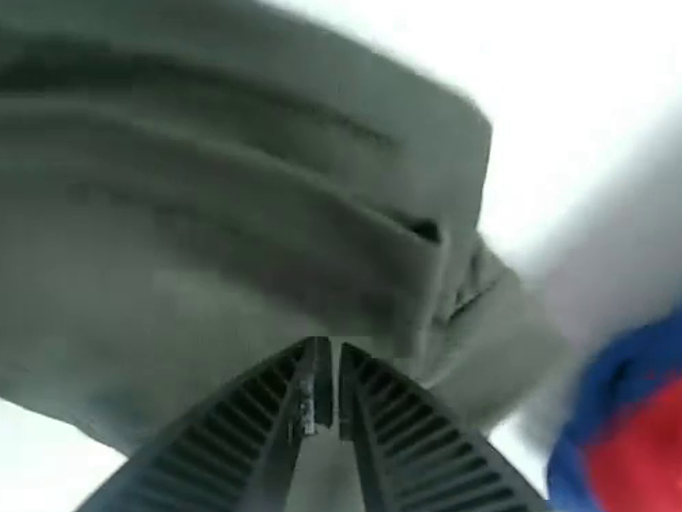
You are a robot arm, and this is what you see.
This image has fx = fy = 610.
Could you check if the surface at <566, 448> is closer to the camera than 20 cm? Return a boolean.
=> true
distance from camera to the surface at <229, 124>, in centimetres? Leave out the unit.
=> 14.1
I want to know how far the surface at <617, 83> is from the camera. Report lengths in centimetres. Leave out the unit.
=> 14.4
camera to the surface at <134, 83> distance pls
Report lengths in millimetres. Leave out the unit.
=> 139
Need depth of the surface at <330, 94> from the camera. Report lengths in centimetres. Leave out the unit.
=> 14.0
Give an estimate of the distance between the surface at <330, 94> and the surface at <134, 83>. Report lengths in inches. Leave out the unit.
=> 1.7
